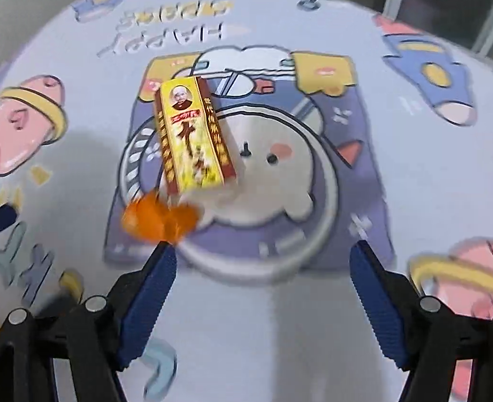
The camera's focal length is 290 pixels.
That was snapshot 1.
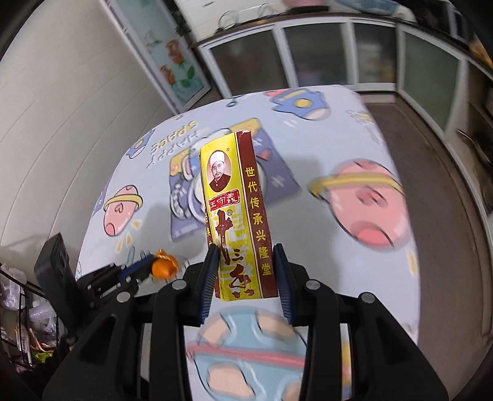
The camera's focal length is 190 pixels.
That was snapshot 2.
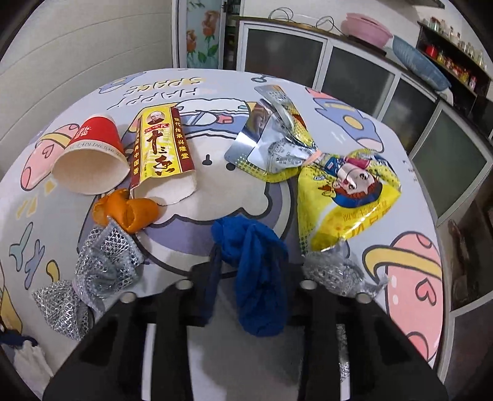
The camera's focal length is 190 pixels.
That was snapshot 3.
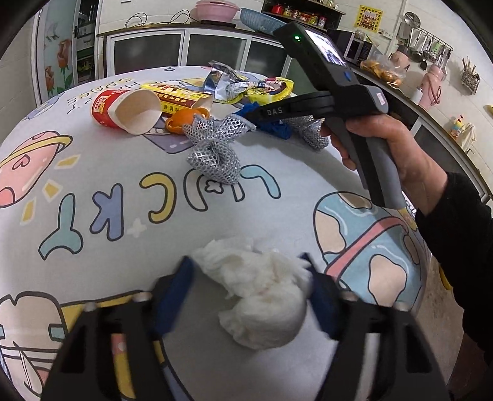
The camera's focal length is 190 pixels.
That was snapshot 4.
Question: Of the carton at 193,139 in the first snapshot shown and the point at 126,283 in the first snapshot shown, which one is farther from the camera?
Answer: Of the point at 126,283 in the first snapshot shown and the carton at 193,139 in the first snapshot shown, the more remote from the camera is the carton at 193,139 in the first snapshot shown.

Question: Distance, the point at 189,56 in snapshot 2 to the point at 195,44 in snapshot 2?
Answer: A straight line from the point at 189,56 in snapshot 2 to the point at 195,44 in snapshot 2 would be 1.30 metres long.

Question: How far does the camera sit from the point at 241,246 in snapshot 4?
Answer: The point at 241,246 in snapshot 4 is at a depth of 0.12 metres.

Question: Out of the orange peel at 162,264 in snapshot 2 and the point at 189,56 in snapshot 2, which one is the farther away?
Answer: Out of the orange peel at 162,264 in snapshot 2 and the point at 189,56 in snapshot 2, the one further from the camera is the point at 189,56 in snapshot 2.

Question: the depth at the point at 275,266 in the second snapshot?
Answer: The distance from the camera to the point at 275,266 in the second snapshot is 0.11 metres.

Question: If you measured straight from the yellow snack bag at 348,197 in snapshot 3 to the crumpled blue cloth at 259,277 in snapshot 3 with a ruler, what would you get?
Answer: The crumpled blue cloth at 259,277 in snapshot 3 lies at a distance from the yellow snack bag at 348,197 in snapshot 3 of about 0.08 metres.

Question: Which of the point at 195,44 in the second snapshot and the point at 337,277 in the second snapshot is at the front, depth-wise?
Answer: Checking the point at 195,44 in the second snapshot against the point at 337,277 in the second snapshot, the one with less depth is the point at 337,277 in the second snapshot.

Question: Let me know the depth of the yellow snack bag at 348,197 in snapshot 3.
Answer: The distance from the camera to the yellow snack bag at 348,197 in snapshot 3 is 0.13 metres.

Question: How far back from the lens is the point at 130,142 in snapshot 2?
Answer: The point at 130,142 in snapshot 2 is at a depth of 1.35 metres.

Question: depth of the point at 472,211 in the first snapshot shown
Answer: The range from the camera to the point at 472,211 in the first snapshot shown is 0.23 metres.

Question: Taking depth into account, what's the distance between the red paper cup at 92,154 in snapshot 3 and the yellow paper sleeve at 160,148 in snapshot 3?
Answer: Measured in 3D, the distance from the red paper cup at 92,154 in snapshot 3 to the yellow paper sleeve at 160,148 in snapshot 3 is 0.08 metres.

